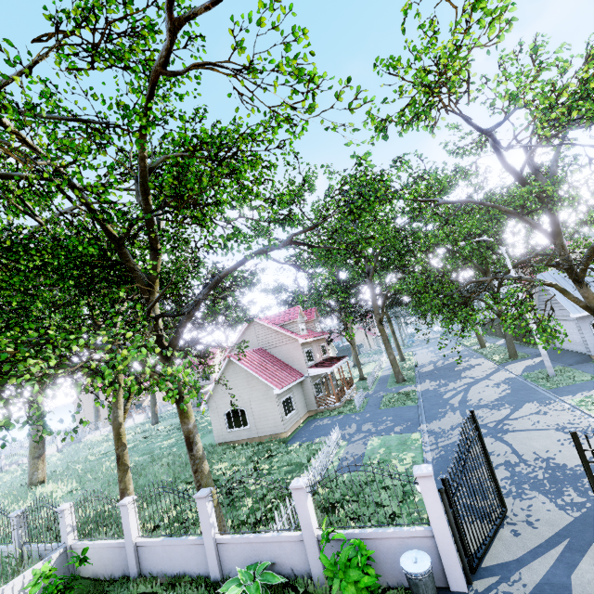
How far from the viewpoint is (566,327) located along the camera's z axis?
22.4m

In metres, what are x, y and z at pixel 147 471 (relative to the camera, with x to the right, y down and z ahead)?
(-10.01, 11.69, 19.84)

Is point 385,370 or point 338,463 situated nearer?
point 338,463

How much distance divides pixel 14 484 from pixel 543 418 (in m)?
41.7

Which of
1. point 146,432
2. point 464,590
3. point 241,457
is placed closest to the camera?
point 464,590

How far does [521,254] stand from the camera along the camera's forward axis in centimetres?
1202

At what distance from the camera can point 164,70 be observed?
7906mm

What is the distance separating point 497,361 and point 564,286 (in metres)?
9.11

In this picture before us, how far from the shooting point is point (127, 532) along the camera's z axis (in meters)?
10.0

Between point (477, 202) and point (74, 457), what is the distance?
46.4 meters

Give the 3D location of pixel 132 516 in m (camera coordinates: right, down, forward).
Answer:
(-5.62, 7.49, 10.14)

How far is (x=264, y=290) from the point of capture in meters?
57.6

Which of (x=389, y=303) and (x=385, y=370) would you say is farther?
(x=389, y=303)

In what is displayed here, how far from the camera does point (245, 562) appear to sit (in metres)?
8.56

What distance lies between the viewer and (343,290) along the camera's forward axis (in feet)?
109

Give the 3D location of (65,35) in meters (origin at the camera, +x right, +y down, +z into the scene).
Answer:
(-5.51, -6.22, 7.07)

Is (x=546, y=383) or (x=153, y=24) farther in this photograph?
(x=546, y=383)

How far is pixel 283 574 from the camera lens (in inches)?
321

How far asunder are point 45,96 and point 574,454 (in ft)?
75.8

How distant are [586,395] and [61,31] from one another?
80.8 ft

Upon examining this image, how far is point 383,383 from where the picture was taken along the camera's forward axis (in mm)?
30938

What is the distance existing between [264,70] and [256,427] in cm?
2084

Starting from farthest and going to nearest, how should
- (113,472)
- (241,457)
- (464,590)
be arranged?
(113,472) > (241,457) > (464,590)
